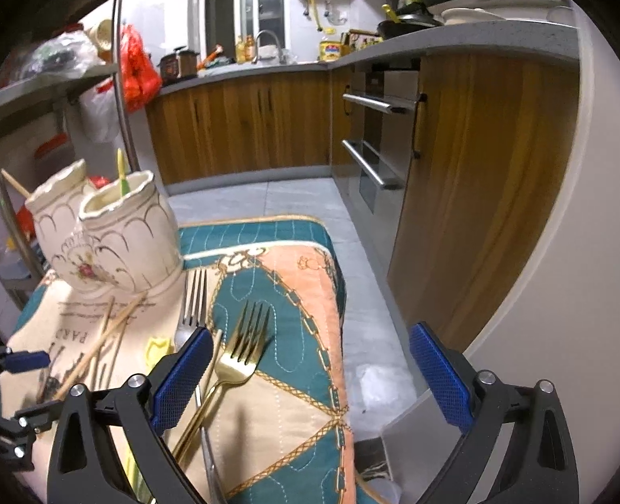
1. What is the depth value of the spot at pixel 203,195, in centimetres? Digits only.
152.8
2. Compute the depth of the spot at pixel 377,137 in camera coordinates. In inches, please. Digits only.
27.5
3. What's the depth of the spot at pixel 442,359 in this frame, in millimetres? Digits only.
75
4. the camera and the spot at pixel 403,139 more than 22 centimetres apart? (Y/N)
Y
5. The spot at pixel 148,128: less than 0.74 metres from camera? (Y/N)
N
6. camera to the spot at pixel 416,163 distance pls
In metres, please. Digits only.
0.490
